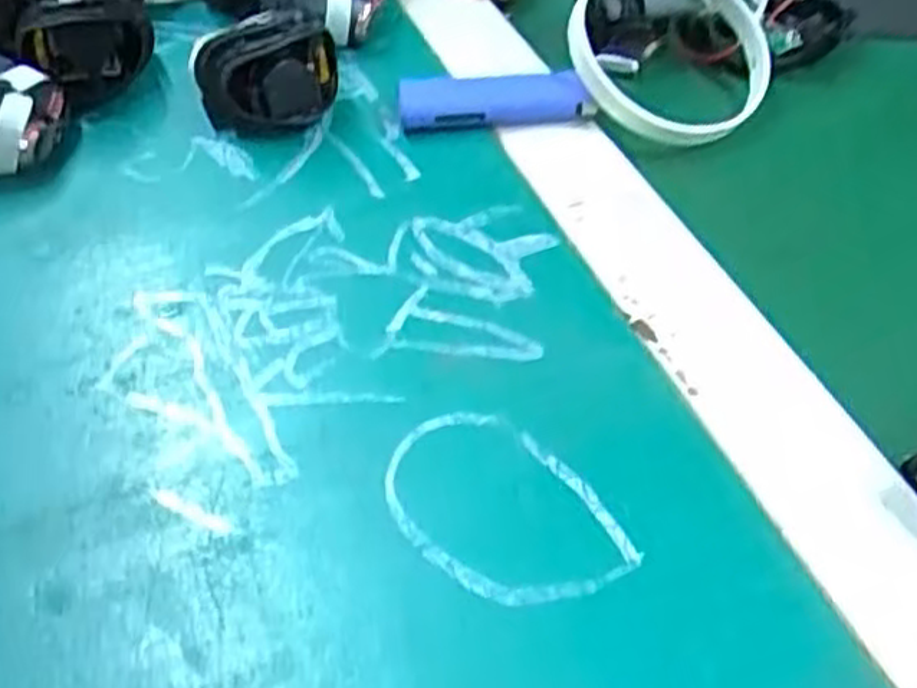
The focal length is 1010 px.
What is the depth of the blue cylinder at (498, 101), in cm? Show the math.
Edge pixels: (397, 108), (590, 95)
Real size ≈ 7.6 cm
Size in the image = √((590 − 397)² + (108 − 95)²) = 193 px
Distance = focal length × real size ÷ size in the image = 1010 × 7.6 ÷ 193 = 39.8 cm
